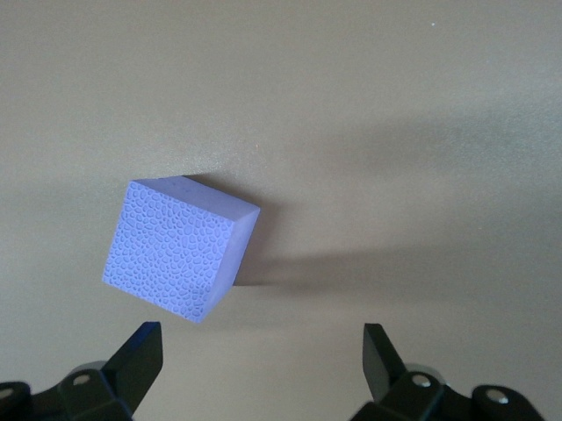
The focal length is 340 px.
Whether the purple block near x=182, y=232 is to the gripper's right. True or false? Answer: False.
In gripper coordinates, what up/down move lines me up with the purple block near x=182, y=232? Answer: It's 5.2 cm up.
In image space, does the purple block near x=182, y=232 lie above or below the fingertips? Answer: In the image, the purple block near x=182, y=232 is above the fingertips.
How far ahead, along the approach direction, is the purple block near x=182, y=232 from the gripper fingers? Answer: About 1.2 cm, forward only.
